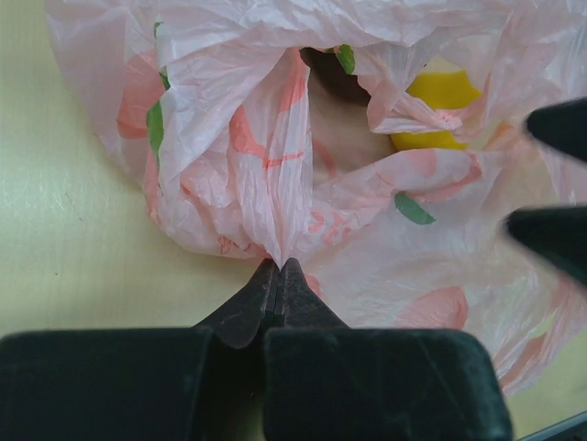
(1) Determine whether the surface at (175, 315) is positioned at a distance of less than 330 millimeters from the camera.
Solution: yep
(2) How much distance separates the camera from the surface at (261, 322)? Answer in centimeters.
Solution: approximately 8.1 centimeters
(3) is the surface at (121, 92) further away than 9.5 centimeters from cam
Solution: yep
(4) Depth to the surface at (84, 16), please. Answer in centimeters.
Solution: approximately 14.3 centimeters
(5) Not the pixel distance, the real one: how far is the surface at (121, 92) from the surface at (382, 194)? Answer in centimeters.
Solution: approximately 13.6 centimeters
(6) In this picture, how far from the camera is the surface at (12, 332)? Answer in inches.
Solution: approximately 7.0 inches
